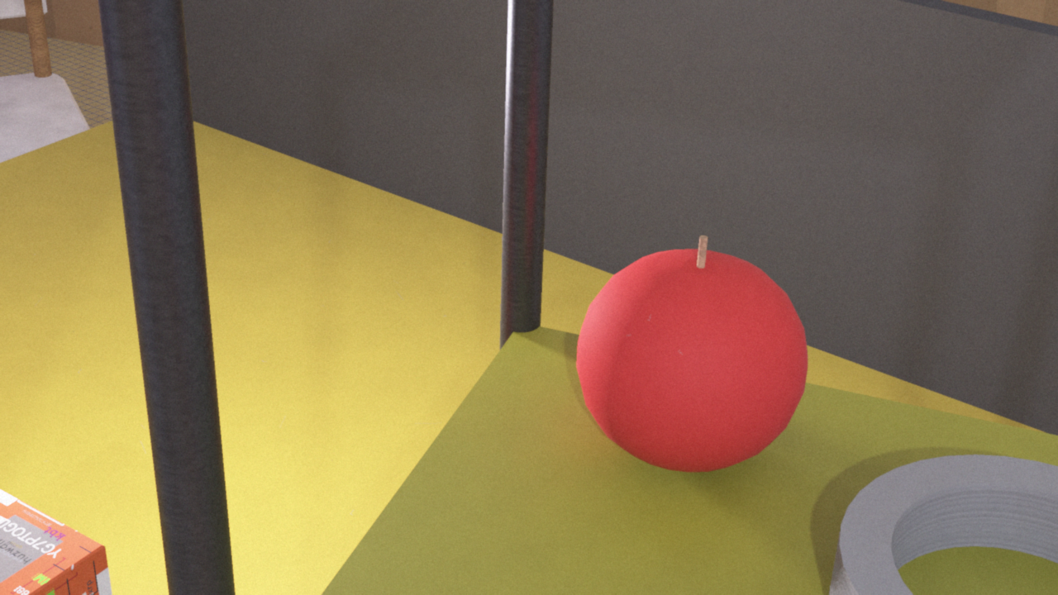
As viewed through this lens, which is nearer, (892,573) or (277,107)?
(892,573)

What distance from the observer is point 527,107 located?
0.503m

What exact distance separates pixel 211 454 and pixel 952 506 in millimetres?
229

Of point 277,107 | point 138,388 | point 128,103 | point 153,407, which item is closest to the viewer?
point 128,103

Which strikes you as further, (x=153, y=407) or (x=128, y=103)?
(x=153, y=407)

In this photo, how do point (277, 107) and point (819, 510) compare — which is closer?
point (819, 510)

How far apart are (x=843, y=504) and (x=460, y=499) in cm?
12.1

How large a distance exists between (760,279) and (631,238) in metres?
0.735

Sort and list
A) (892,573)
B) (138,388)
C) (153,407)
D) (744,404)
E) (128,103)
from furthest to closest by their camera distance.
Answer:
(138,388)
(744,404)
(892,573)
(153,407)
(128,103)

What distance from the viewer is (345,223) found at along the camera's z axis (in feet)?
4.207

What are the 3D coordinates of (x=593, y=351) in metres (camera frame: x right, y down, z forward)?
(0.020, 0.017, 0.453)

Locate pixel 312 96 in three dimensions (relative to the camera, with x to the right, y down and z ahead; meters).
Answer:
(-0.201, -0.186, 1.351)

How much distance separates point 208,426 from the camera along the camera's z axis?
12.52 inches

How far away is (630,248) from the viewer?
1.194 m

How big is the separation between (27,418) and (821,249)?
1.907 ft

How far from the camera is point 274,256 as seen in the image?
122.5 centimetres

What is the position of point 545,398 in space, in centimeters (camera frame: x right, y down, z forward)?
(0.6, 3.5, 50.9)

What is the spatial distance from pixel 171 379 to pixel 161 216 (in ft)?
0.126

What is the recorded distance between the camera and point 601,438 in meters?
0.490

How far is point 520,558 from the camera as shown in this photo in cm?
43.5

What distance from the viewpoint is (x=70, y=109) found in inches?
89.81

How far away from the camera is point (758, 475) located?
474mm

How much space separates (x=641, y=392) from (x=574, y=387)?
7.9 cm
